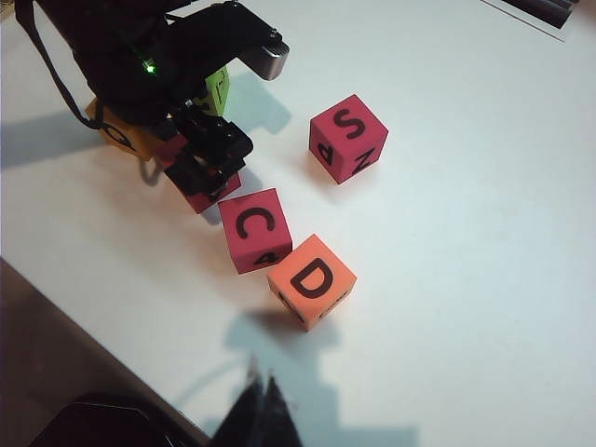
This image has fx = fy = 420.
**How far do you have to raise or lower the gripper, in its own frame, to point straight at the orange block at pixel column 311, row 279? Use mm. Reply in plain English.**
The TCP, moving up or down in the gripper's frame to center on the orange block at pixel column 311, row 279, needs to go 127 mm down.

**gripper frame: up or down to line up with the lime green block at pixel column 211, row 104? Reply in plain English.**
For pointing at the lime green block at pixel column 211, row 104, the required vertical shift in gripper coordinates is down.

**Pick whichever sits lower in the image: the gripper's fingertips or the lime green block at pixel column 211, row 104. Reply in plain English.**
The gripper's fingertips are lower in the image.

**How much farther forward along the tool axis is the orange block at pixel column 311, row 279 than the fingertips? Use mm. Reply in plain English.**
Measured along the approach axis, the fingertips are short of the orange block at pixel column 311, row 279 by 193 mm.

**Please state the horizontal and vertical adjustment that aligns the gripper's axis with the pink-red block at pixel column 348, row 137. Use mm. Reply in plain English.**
The in-plane displacement from the gripper axis to the pink-red block at pixel column 348, row 137 amounts to 43 mm to the right and 50 mm down.

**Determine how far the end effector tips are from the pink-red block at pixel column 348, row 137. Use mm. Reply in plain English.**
The pink-red block at pixel column 348, row 137 sits 305 mm from the gripper's fingertips.

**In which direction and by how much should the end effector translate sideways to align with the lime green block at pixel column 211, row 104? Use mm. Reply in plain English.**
The horizontal offset in the image from the tool tip to the lime green block at pixel column 211, row 104 is 86 mm to the left.

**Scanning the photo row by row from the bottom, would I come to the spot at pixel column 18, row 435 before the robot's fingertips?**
Yes.

